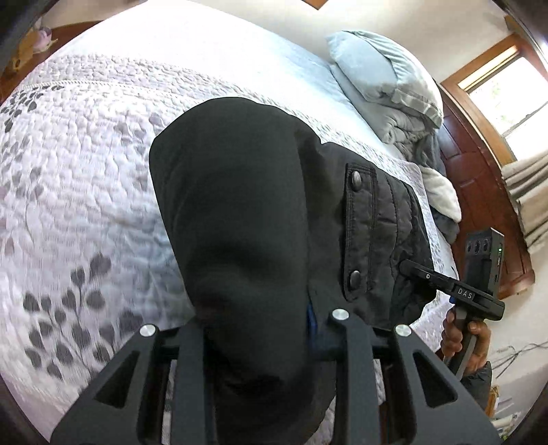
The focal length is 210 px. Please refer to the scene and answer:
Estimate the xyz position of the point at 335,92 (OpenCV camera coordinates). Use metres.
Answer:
(0.284, -0.620, 0.808)

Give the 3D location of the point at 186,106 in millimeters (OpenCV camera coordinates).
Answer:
(-150, -203, 294)

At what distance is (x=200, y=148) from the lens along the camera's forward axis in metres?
0.104

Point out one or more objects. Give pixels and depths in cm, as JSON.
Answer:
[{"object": "black pants", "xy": [239, 212], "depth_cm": 9.1}, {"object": "folded grey blanket", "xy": [398, 125], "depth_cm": 82.1}]

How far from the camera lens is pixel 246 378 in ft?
0.223

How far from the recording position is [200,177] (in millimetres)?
100

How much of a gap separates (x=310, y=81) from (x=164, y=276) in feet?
2.849

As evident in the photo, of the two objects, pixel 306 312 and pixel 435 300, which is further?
pixel 435 300

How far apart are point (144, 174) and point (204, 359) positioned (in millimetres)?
228

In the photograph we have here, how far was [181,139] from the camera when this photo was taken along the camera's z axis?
0.110 metres

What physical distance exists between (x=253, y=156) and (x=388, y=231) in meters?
0.169

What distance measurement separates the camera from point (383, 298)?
0.194m

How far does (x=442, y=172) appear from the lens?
88.0cm

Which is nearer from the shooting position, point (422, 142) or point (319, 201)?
point (319, 201)

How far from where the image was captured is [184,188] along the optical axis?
0.336 feet

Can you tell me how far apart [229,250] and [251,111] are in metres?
0.091

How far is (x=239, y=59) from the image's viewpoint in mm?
490
